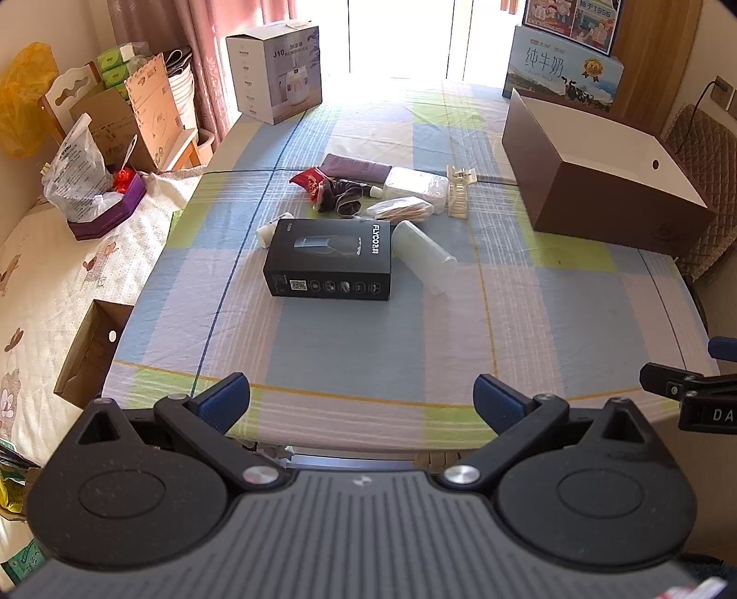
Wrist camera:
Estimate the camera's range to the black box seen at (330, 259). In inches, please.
Approx. 13.3 in
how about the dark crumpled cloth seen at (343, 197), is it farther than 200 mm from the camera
Yes
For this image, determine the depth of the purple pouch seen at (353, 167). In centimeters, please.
Approx. 48.7 cm
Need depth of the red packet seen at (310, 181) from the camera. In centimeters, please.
Approx. 45.2 cm
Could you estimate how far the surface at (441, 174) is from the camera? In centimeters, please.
Approx. 50.3 cm
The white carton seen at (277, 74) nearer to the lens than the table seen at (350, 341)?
No
